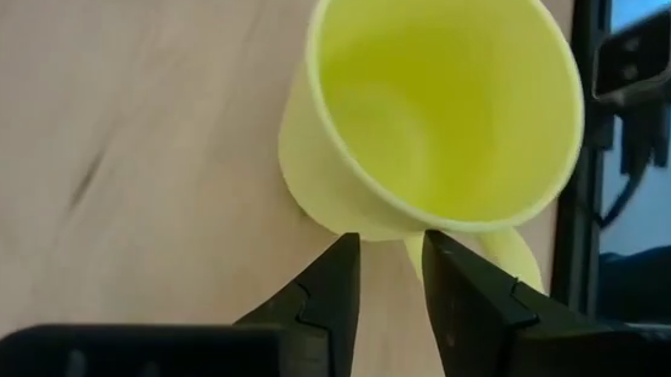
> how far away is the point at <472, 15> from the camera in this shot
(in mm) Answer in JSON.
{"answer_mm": 136}
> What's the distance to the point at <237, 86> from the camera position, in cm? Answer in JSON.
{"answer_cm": 18.6}
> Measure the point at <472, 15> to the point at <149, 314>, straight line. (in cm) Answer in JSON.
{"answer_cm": 16.7}
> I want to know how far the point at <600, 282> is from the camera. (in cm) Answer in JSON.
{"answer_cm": 21.7}
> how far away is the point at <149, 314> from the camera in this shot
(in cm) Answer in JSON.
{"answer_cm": 15.8}
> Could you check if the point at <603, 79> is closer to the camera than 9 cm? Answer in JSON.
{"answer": false}
